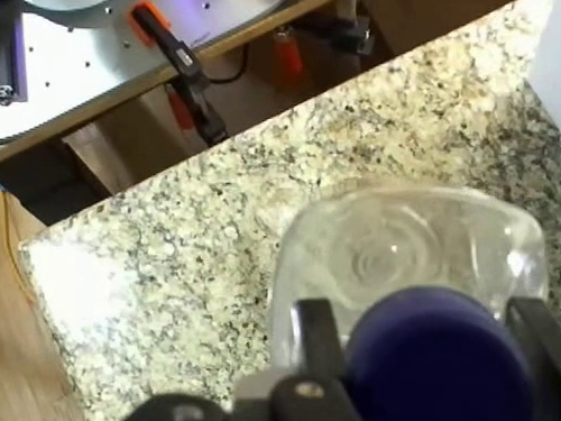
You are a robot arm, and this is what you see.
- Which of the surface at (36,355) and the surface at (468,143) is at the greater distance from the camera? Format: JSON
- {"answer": "surface at (36,355)"}
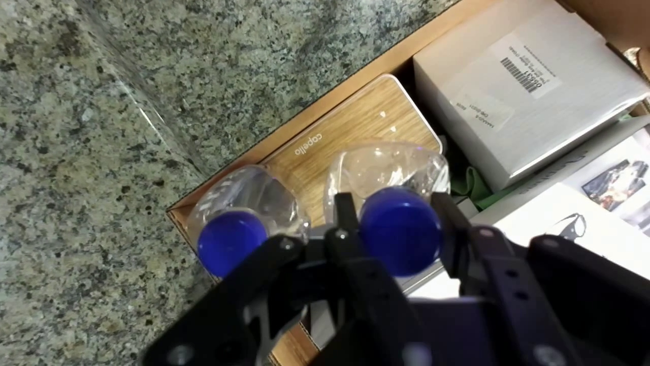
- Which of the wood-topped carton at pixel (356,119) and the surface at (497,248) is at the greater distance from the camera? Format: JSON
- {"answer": "wood-topped carton at pixel (356,119)"}
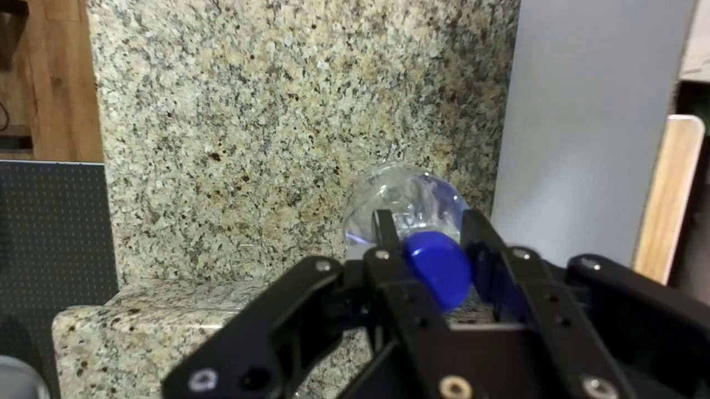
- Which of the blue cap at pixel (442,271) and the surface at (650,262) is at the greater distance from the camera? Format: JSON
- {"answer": "surface at (650,262)"}
